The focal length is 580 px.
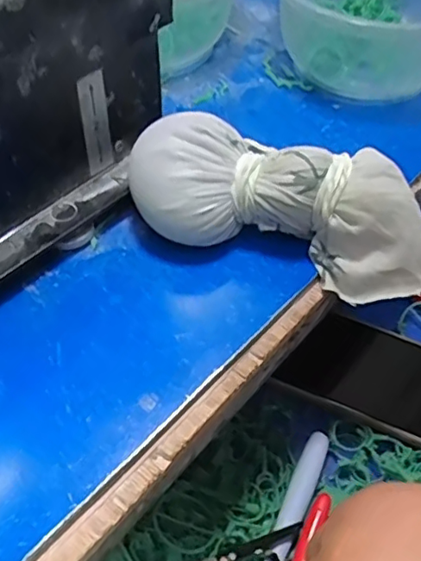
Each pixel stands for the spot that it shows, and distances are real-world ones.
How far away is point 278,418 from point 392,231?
0.508 ft

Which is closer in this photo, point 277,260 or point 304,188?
point 304,188

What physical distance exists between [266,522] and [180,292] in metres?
0.15

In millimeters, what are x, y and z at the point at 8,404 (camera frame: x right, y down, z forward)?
(-81, 50, 231)

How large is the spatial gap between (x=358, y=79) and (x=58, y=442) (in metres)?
0.27

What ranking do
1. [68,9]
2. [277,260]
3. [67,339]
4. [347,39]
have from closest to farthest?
[68,9], [67,339], [277,260], [347,39]

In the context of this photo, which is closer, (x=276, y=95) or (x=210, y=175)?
(x=210, y=175)

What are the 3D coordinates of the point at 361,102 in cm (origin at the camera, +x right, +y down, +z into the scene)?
(9.2, -10.7, 35.7)

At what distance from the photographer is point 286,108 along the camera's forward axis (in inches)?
14.08

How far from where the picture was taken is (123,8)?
0.25 metres

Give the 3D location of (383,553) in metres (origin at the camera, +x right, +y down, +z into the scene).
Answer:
(0.069, 0.109, 0.222)

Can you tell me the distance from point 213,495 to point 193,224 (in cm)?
15.7

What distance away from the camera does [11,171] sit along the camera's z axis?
0.819 feet

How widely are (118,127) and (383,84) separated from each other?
169mm

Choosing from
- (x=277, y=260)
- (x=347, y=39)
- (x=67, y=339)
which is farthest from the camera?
(x=347, y=39)

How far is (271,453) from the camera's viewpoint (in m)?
0.34

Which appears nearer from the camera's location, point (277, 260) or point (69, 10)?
point (69, 10)

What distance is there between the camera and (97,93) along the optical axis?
0.866 ft

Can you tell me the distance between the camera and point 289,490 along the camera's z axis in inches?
13.31

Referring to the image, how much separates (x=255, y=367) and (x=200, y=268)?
0.06 metres

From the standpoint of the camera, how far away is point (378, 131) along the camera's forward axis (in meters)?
0.35

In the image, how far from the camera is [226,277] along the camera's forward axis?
27.2 cm

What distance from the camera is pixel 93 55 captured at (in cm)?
24.6
